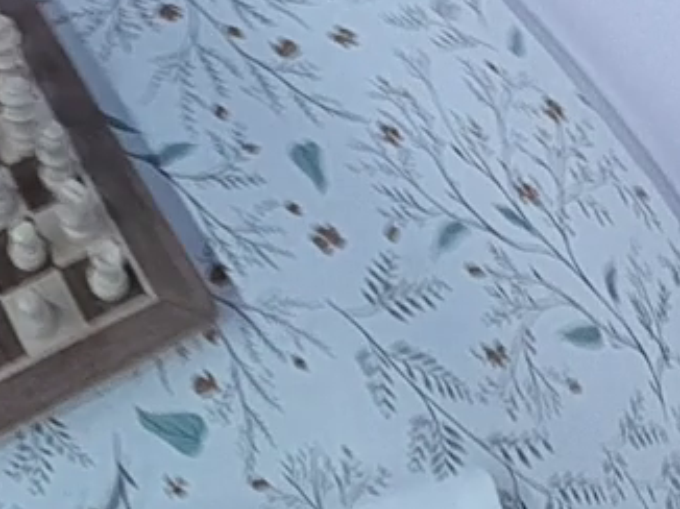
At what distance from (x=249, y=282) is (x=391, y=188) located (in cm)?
9.9

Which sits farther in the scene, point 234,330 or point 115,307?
point 234,330

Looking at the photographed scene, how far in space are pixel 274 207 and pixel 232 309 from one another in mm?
61

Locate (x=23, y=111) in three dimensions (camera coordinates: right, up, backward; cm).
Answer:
(-15.3, 7.3, -32.1)

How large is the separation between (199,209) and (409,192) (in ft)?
0.384

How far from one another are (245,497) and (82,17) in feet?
0.940

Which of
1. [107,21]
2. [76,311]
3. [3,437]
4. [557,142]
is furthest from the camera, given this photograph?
[557,142]

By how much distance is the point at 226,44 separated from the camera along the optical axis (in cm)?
40.5

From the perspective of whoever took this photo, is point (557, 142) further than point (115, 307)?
Yes

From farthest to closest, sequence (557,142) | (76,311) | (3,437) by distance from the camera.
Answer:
1. (557,142)
2. (76,311)
3. (3,437)

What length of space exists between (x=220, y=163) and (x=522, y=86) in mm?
213

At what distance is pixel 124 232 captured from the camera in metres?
0.313

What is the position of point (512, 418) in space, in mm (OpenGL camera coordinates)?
(90, -83, -355)

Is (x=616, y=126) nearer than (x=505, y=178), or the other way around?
(x=505, y=178)

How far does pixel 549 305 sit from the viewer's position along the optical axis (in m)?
0.389

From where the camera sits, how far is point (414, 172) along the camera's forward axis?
15.76 inches

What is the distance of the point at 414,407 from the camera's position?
0.343 m

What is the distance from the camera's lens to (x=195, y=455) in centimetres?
30.5

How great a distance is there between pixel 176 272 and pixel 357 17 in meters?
0.222

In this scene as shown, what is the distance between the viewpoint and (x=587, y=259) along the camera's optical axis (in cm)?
41.0

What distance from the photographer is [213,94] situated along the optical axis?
387 mm

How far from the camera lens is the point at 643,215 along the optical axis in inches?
17.28

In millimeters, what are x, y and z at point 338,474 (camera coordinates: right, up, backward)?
(1, -101, -319)
